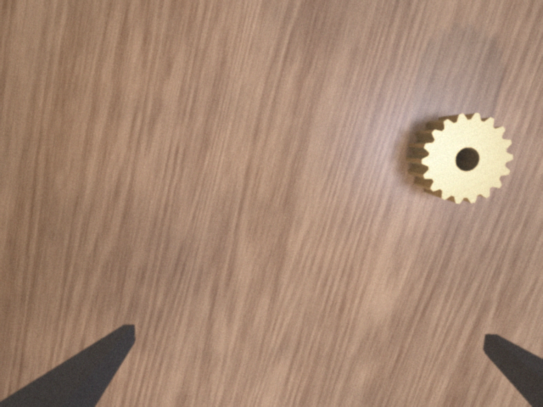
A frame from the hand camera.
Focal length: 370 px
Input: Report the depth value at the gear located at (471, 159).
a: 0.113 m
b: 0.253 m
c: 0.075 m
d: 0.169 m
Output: d
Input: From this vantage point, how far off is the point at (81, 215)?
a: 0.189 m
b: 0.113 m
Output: a
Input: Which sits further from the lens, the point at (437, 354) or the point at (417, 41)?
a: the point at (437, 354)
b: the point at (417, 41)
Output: a
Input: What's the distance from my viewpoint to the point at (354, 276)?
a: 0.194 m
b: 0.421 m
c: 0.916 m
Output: a
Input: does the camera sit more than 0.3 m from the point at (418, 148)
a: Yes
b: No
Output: b
